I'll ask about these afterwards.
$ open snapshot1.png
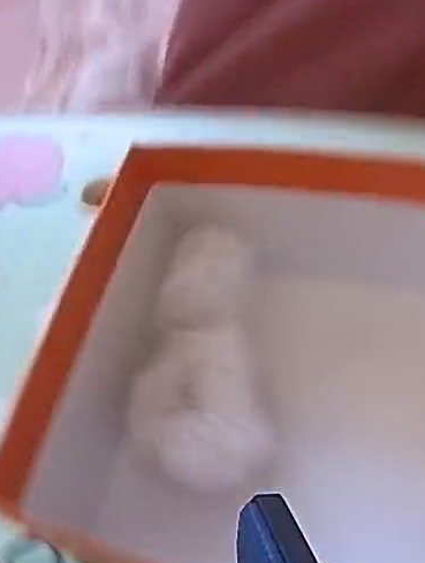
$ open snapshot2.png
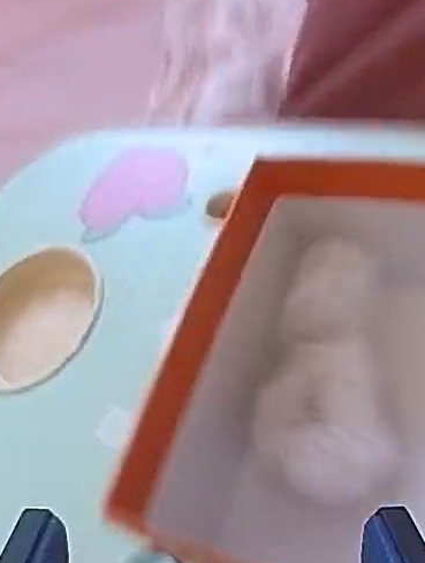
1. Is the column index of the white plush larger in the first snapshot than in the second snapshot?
no
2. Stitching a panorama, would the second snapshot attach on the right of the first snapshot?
no
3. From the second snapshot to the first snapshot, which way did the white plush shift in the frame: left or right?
left
